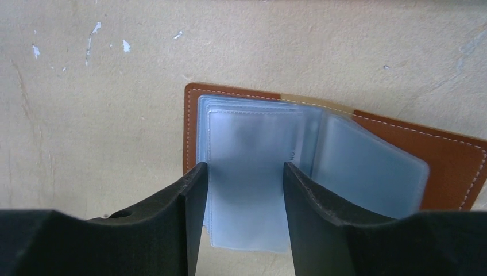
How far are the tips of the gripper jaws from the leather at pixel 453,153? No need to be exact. 12 cm
